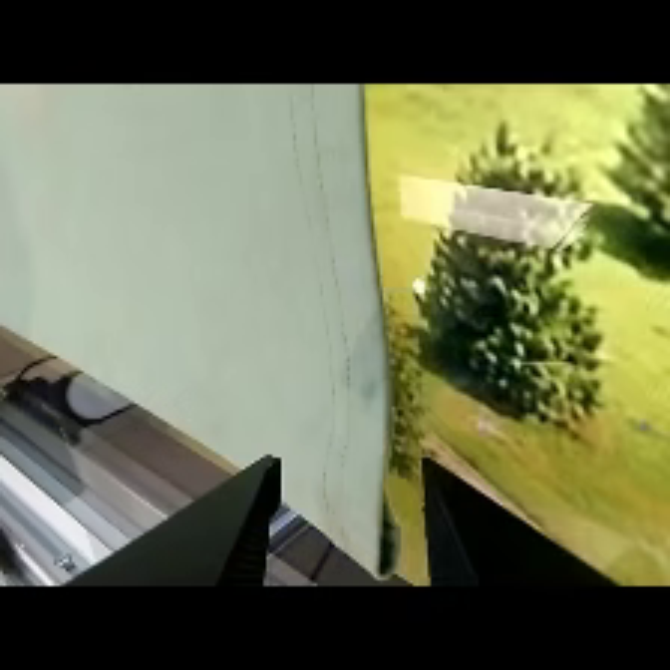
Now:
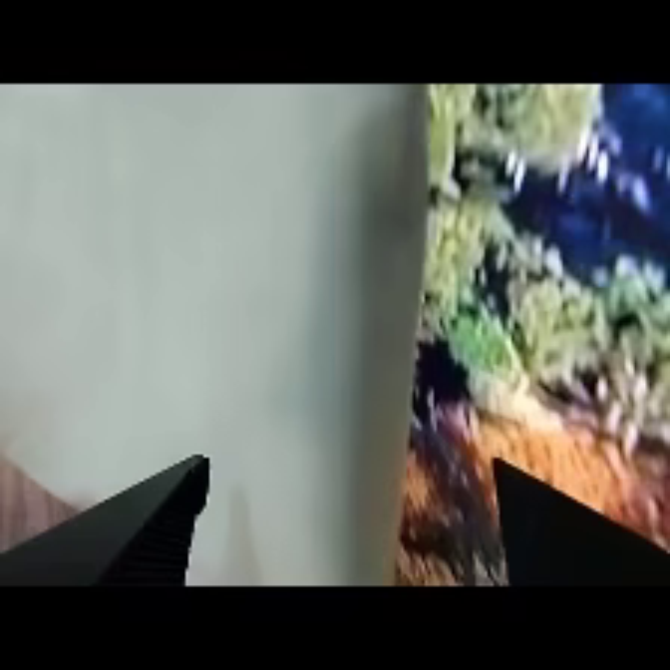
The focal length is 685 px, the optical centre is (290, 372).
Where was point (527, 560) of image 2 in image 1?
on the gripper
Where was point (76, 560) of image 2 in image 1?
on the gripper
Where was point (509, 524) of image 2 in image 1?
on the gripper
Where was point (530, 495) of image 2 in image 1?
on the gripper
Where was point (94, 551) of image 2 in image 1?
on the gripper
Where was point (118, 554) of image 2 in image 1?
on the gripper
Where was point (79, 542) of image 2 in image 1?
on the gripper
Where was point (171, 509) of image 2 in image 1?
on the gripper
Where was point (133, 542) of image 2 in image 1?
on the gripper
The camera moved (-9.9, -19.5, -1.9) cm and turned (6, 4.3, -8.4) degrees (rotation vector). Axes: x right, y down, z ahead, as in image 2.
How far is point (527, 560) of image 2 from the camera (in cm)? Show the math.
Match in image 1: it moves with the camera, so can't triangulate
Estimated depth ≈ 14.1 cm
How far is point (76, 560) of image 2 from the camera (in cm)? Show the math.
Match in image 1: it moves with the camera, so can't triangulate
Estimated depth ≈ 11.0 cm
